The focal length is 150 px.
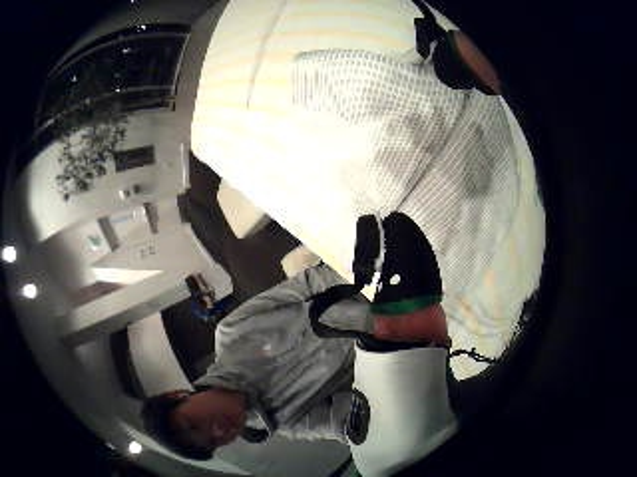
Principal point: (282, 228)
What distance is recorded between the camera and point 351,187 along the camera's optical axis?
19.3 centimetres

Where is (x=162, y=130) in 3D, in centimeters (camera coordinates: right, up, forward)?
(-189.9, 155.0, 174.4)

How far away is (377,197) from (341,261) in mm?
130

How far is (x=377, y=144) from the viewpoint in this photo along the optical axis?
0.139m

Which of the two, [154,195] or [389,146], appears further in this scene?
[154,195]

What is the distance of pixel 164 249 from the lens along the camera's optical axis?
261.0 centimetres

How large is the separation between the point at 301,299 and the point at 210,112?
66.0 centimetres

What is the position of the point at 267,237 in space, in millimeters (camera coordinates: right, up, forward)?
(-147, -95, 1519)

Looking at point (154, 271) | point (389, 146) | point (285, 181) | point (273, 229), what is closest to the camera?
point (389, 146)

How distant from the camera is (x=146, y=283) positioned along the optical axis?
6.540ft

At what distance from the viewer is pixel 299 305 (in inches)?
15.91

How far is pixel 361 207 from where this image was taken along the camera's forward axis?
196 mm

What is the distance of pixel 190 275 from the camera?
7.413 feet

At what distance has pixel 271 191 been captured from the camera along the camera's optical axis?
0.321 metres

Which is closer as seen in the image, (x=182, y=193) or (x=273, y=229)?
(x=273, y=229)

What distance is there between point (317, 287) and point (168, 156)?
9.678 feet

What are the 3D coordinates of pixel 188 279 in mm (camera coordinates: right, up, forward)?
(-1552, -847, 2205)

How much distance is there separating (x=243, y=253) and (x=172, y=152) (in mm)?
2133

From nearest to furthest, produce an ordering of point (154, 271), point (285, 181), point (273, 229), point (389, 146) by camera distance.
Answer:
point (389, 146) < point (285, 181) < point (273, 229) < point (154, 271)

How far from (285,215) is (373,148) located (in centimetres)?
20.7

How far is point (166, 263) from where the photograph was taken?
242.3 cm

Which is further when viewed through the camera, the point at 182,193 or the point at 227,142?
the point at 182,193

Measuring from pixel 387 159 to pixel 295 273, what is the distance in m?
0.719
